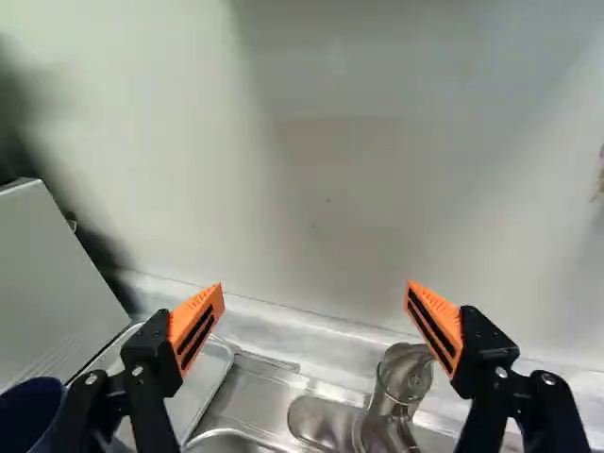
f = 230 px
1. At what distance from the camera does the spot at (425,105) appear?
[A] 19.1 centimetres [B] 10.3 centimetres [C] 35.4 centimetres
A
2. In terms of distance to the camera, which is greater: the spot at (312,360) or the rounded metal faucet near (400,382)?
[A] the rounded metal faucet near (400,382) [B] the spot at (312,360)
B
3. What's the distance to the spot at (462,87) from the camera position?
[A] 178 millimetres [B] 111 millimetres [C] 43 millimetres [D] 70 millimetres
A
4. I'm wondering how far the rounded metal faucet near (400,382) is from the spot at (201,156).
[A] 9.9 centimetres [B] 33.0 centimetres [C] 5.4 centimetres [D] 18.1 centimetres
B
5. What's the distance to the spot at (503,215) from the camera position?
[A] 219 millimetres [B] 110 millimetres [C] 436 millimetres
A
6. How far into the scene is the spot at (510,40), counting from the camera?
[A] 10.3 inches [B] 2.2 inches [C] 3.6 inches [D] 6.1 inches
D
